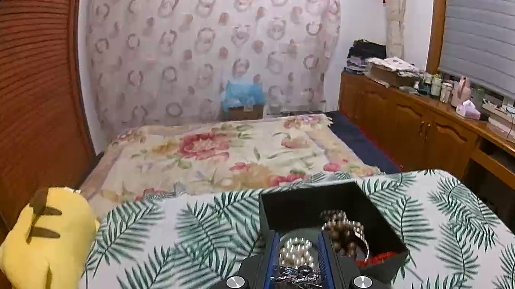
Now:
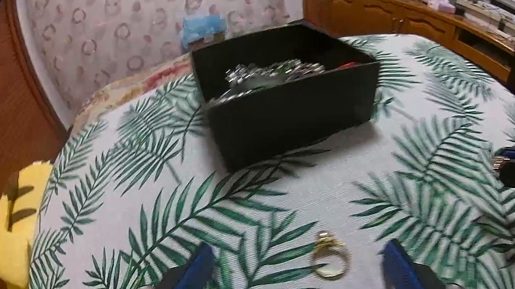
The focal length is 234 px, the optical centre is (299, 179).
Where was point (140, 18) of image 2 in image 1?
[188, 67]
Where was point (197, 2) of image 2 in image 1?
[244, 68]
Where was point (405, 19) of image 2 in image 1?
[433, 124]
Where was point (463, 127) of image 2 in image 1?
[458, 283]
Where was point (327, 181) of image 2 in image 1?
out of view
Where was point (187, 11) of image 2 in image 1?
[233, 75]
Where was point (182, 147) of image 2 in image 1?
hidden
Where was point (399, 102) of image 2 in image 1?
[414, 263]
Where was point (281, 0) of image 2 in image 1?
[321, 83]
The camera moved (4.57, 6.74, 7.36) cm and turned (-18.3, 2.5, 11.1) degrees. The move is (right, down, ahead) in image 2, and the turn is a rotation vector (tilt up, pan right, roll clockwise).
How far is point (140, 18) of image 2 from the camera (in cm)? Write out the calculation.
In image 1: (188, 67)
Lens distortion: too large to triangulate
Depth ~ 118.3 cm
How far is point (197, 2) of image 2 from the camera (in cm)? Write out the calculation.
In image 1: (244, 68)
Lens distortion: too large to triangulate
Depth ~ 137.3 cm
